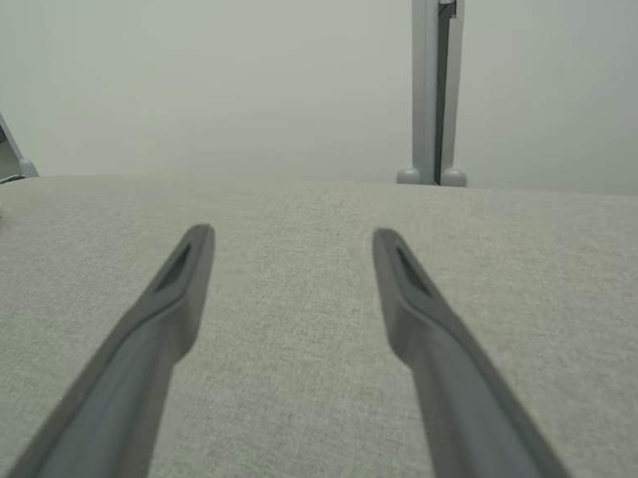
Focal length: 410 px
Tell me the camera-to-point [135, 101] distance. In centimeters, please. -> 78.3 cm
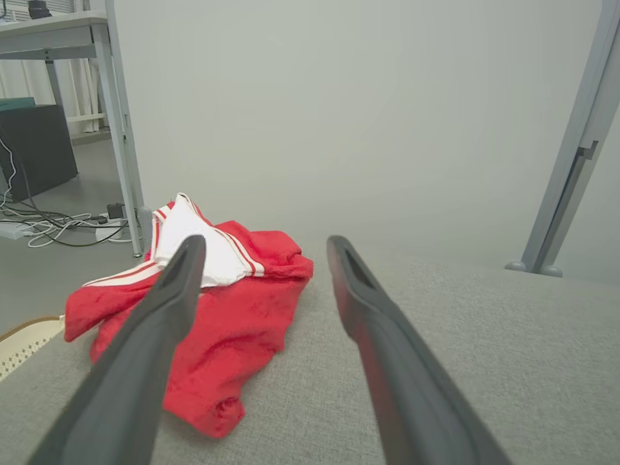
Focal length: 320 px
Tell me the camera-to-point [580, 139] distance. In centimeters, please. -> 61.3 cm
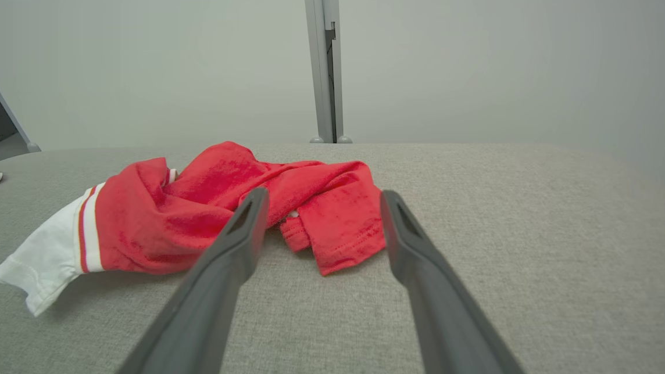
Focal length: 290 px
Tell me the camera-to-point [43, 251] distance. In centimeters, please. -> 18.9 cm
